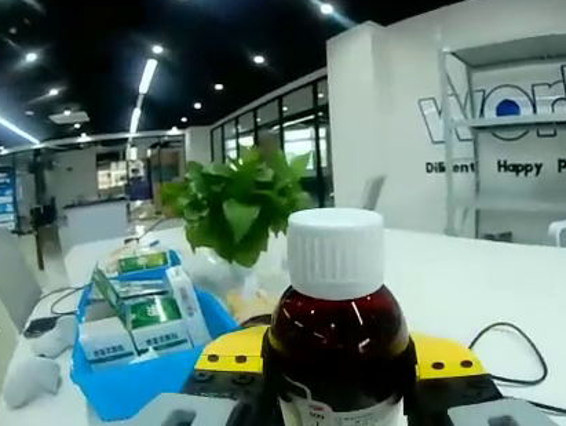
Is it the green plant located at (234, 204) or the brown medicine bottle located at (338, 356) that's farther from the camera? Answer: green plant
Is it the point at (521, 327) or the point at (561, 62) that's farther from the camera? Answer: point at (561, 62)
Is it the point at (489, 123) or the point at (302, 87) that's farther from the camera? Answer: point at (302, 87)
